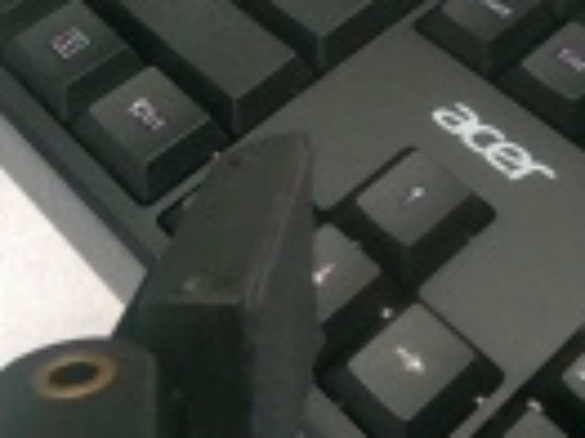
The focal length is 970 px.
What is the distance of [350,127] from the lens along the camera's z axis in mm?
161

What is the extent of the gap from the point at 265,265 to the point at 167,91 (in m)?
0.09

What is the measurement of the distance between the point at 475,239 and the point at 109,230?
6.1 centimetres

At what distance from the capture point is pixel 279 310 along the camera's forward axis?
0.08 m

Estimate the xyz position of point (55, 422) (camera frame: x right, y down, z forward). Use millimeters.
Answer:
(-15, 13, 67)

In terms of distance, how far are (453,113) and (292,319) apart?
0.264 ft

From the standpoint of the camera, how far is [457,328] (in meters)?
0.14

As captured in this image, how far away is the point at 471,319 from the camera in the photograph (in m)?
0.14

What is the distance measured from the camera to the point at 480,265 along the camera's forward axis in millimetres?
144

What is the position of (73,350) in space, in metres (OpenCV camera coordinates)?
(-0.016, 0.010, 0.075)

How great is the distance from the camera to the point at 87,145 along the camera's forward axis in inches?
6.59

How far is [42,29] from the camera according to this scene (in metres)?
0.18

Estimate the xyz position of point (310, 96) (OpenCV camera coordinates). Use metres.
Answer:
(0.004, -0.021, 0.166)

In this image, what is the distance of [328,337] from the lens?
139mm

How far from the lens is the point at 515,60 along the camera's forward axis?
6.46 inches
